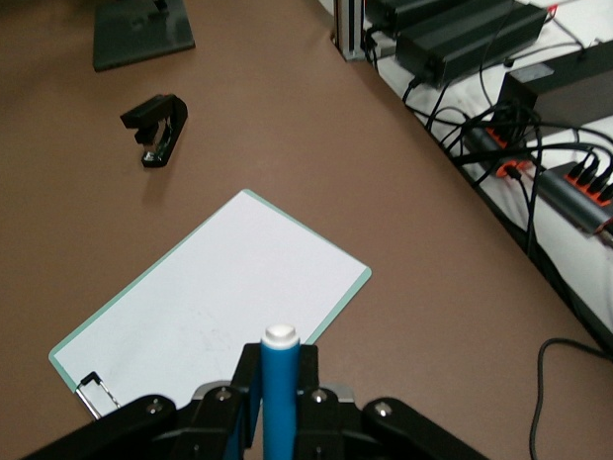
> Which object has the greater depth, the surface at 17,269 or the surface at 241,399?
the surface at 17,269
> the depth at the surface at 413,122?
around 0.60 meters
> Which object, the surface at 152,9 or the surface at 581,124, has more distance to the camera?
the surface at 152,9
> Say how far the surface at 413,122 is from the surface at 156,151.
around 0.40 meters
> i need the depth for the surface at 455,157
around 0.54 meters
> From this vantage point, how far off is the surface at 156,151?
around 0.59 meters
